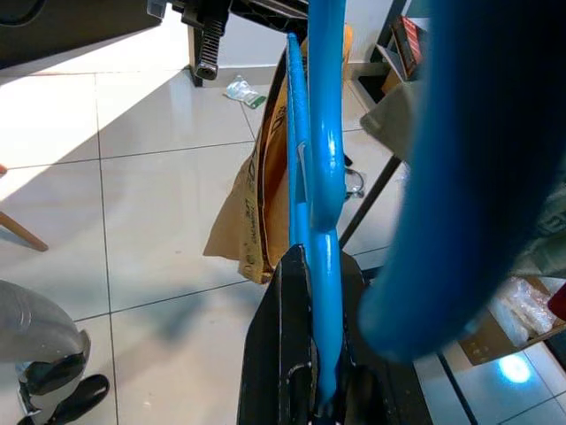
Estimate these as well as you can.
A string stretched from the point at (465, 106) to the point at (179, 285) would measure 98.9 cm.
From the look of it, the point at (88, 247) is 99.6 cm from the camera.
Along the camera's viewing axis, the point at (326, 302) is 6.9 cm out.
The point at (322, 321) has a depth from the camera of 6.8 cm.
Measured from the camera, the point at (53, 241) is 99.3 cm away.
Along the camera's viewing axis, the point at (465, 106) is 5.2 cm out.
